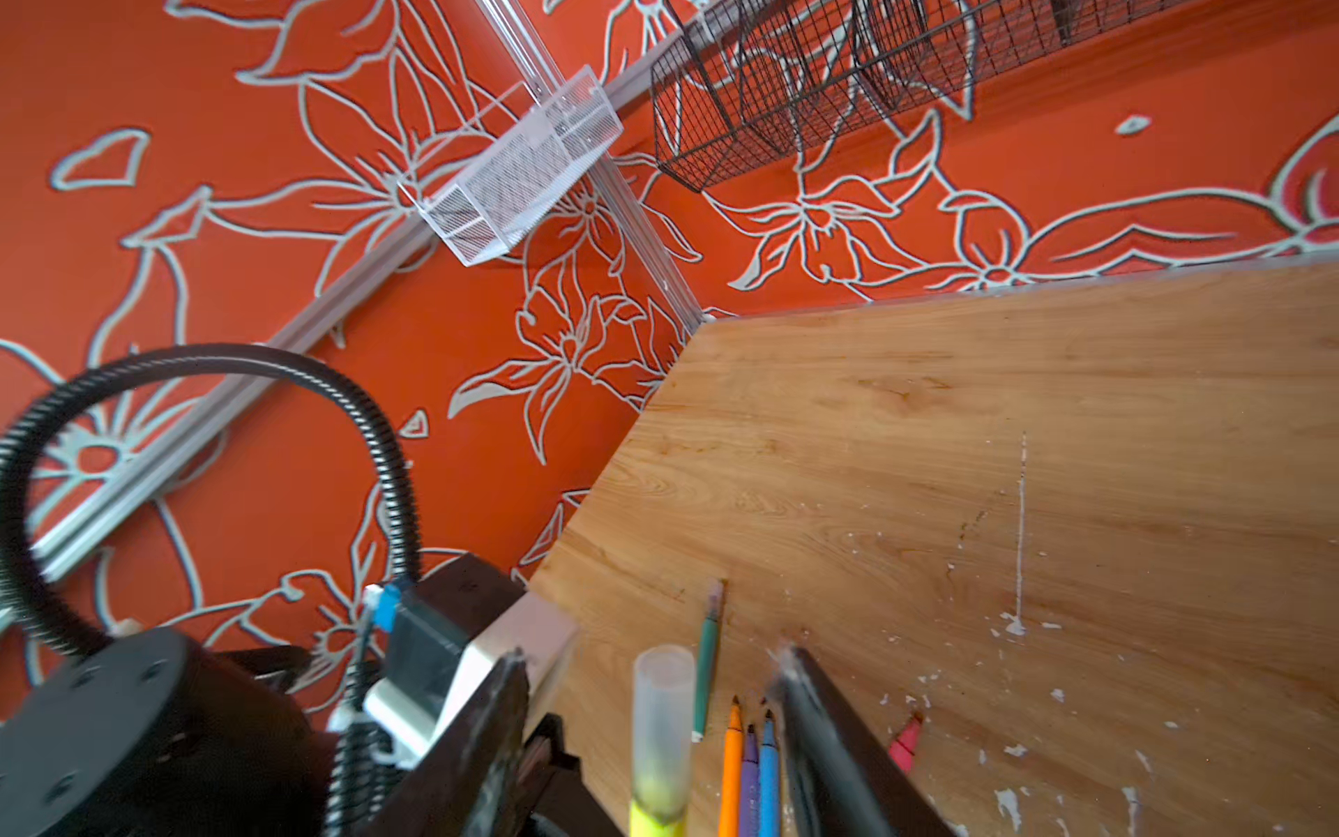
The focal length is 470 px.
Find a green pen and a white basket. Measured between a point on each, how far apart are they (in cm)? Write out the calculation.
Green pen: pixel (718, 585), depth ~ 50.5 cm
White basket: pixel (513, 181), depth ~ 56.5 cm
Difference across the image ~ 49.5 cm
Depth difference = 56.5 - 50.5 = 6.0 cm
Straight-line distance = sqrt(difference across the image**2 + depth difference**2) = sqrt(49.5**2 + 6.0**2) = 49.9 cm
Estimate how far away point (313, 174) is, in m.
0.549
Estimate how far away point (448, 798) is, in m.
0.061
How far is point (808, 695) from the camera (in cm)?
7.8
